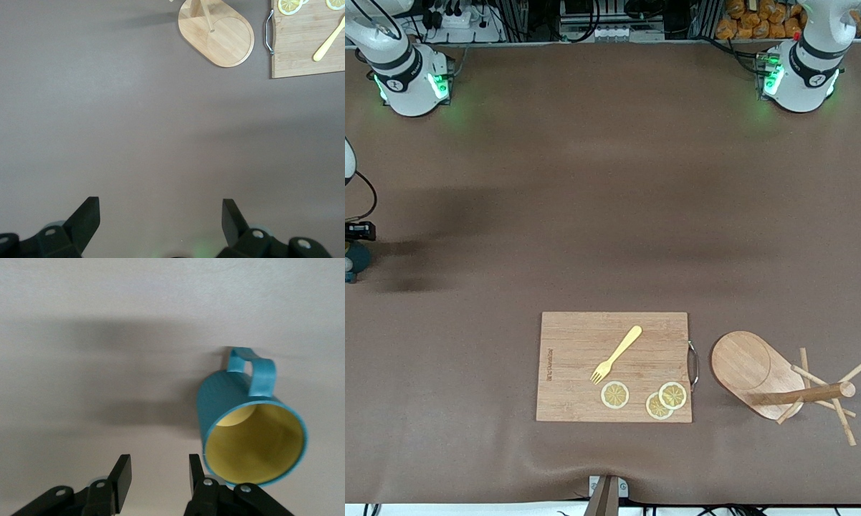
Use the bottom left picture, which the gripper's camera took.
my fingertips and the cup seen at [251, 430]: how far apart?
4.4in
